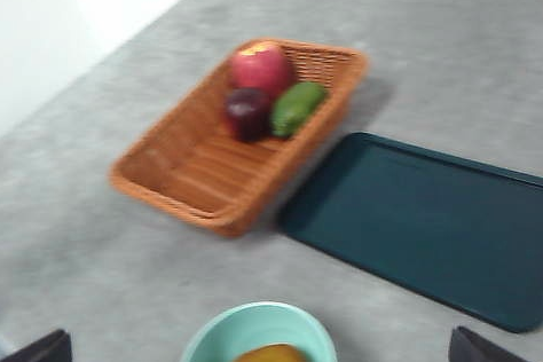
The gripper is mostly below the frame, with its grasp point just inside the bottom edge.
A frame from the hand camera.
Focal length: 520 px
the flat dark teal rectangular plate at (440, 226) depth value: 486 millimetres
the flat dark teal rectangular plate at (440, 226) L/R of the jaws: right
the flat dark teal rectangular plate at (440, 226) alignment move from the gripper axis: right by 169 millimetres; down by 109 millimetres
